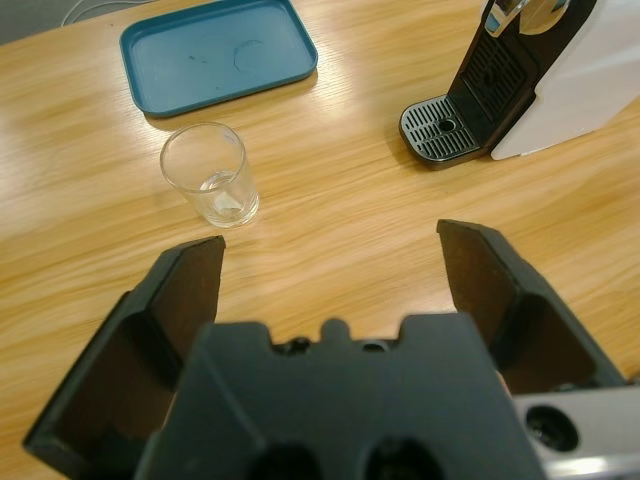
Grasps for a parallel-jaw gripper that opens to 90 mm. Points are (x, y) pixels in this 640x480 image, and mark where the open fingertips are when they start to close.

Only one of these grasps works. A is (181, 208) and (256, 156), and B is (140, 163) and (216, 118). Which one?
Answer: A

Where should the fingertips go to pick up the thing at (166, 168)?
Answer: [[166, 190], [251, 149]]

